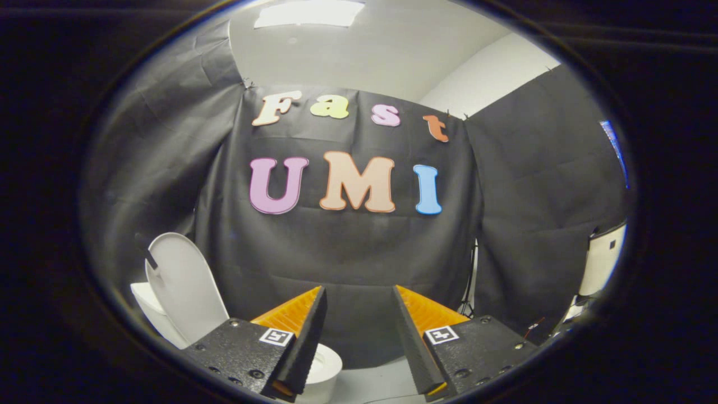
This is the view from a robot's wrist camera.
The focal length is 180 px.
Q1. How far would I have to move to get from the point at (499, 237) to the point at (223, 180) in a straight line? [cm] Use a full sentence.
A1. distance from the point at (499, 237) to the point at (223, 180) is roughly 147.8 cm

Q2. Tell me how far into the scene the point at (323, 171) sits, measured from the camera. [cm] Use a full sentence.
A2. The camera sees the point at (323, 171) at a depth of 79.1 cm.

Q3. depth from camera for the point at (487, 308)
[cm] Use a full sentence.
A3. The depth of the point at (487, 308) is 67.4 cm.

Q4. Is the point at (393, 165) nearer than 200 cm to the camera or not? Return a boolean.
A4. True

Q5. what is the distance from camera to the point at (499, 237) minus the distance to the point at (227, 235)
[cm] Use a full sentence.
A5. Relative to the camera, the point at (499, 237) is deeper than the point at (227, 235) by 13.2 cm.

